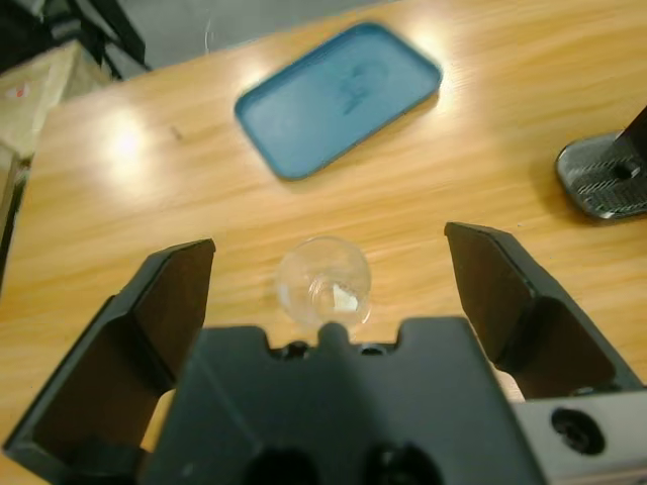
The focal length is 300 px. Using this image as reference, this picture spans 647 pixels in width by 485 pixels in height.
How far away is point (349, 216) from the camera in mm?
330

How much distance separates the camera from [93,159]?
1.435 feet

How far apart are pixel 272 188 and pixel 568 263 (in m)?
0.314

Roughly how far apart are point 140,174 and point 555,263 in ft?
1.644

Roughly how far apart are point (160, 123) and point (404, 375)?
20.25 inches

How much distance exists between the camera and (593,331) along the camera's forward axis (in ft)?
0.208

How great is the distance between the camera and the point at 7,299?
0.383 metres

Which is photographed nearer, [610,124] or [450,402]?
[450,402]

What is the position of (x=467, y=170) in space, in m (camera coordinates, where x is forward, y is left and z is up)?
(0.323, -0.148, 0.099)

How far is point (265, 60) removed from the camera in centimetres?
43.9

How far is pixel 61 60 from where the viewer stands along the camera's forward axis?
34.52 inches

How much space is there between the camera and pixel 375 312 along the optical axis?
29.0 centimetres

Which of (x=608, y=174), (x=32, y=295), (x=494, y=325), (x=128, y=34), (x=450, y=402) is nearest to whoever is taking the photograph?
(x=450, y=402)

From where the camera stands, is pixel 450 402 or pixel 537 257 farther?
pixel 537 257

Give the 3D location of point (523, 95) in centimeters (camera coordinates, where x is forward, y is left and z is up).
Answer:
(34.1, -22.1, 19.1)

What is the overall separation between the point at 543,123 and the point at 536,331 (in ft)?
1.146

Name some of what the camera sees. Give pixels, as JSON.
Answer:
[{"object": "glass", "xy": [324, 282]}]

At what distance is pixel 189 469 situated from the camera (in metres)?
0.040
